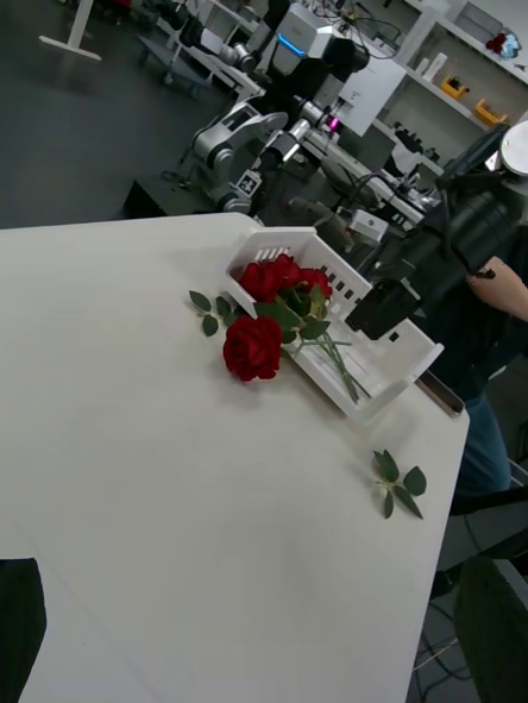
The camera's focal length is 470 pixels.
What depth would a depth sensor at the camera report for pixel [460, 215] (meters)? Digits only. 0.49
Give me the depth of pixel [442, 114]. Give it in meters. Digits only. 4.92
i need the depth for pixel [133, 320]
Give it in meters. Digits only. 0.64
Work out how far pixel [178, 124] is from pixel [133, 320]. Give it in meters. Digits only. 3.95
